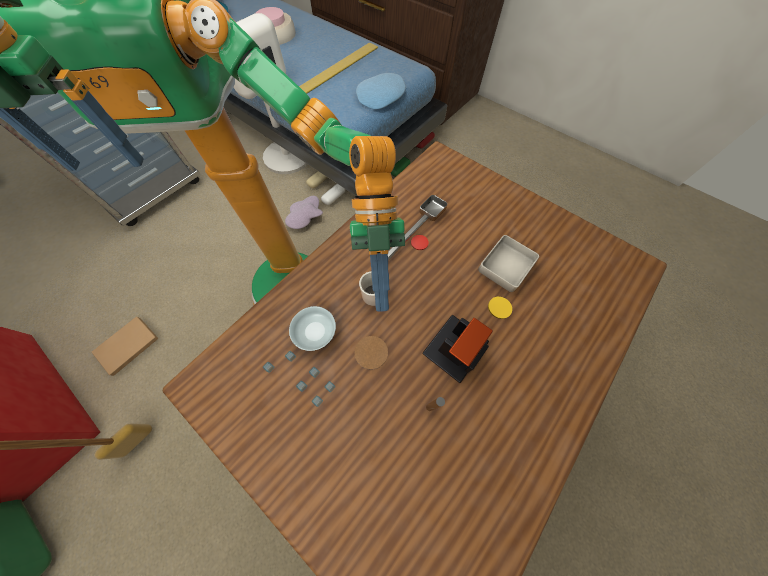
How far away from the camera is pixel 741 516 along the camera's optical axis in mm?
1222

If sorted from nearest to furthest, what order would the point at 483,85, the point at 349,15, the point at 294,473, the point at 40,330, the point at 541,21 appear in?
the point at 294,473 → the point at 40,330 → the point at 541,21 → the point at 349,15 → the point at 483,85

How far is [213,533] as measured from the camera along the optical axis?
119.1 cm

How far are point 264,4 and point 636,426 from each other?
3524 millimetres

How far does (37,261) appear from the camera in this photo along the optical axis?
5.719 feet

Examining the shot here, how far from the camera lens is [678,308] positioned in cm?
162.8

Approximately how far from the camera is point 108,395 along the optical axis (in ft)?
4.654

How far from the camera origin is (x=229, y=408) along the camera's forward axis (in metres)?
0.655

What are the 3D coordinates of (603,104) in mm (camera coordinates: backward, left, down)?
(-1979, -1474, -1233)

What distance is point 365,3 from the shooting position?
6.384 feet

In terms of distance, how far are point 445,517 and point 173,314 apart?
65.26 inches

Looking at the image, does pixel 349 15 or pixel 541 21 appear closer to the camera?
pixel 541 21

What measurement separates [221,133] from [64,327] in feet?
5.240

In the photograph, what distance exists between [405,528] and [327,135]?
73.2cm

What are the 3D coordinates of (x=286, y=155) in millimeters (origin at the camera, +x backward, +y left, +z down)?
(-2084, 690, -938)

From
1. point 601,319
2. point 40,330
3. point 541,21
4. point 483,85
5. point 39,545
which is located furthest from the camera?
point 483,85

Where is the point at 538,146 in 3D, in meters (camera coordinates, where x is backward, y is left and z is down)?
(-2.193, -1.150, -1.054)

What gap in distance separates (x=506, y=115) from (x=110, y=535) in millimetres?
3362

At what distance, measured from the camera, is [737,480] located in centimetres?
127.7

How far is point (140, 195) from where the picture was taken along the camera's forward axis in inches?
72.39

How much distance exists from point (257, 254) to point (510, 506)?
1.684m

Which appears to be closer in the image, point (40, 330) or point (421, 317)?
point (421, 317)

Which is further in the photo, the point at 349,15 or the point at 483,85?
the point at 483,85
